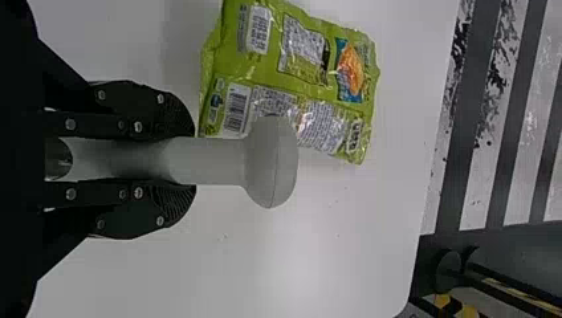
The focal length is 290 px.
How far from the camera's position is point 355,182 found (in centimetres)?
42.7

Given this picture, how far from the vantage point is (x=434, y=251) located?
1.972 meters

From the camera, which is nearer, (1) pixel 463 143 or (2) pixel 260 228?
(2) pixel 260 228

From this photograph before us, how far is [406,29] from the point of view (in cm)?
44.2

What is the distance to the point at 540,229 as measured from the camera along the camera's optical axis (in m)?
2.968

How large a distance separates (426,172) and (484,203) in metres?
2.215

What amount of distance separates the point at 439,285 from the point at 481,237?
657 millimetres

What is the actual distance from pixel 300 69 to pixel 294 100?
0.030 m

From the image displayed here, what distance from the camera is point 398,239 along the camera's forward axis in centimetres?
49.7

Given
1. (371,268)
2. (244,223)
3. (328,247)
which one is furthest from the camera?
(371,268)

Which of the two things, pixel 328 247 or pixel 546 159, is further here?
pixel 546 159

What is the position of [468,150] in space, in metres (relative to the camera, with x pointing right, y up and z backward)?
(1.302, 0.053, -2.034)

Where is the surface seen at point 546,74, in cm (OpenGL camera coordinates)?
(233.8, 74.4, -255.9)

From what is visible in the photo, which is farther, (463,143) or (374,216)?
(463,143)

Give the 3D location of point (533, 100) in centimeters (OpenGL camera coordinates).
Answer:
(215.7, 50.3, -248.3)

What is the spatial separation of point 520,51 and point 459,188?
1.240m

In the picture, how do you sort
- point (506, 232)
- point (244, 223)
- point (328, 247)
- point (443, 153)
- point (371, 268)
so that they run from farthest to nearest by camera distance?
1. point (506, 232)
2. point (443, 153)
3. point (371, 268)
4. point (328, 247)
5. point (244, 223)

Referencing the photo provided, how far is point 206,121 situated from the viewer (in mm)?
270

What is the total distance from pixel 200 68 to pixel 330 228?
0.909ft

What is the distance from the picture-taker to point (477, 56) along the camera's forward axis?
1.935 m

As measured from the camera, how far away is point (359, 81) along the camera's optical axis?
0.338 m

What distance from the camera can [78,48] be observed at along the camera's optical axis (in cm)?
23.6

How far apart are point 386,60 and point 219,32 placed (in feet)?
0.886
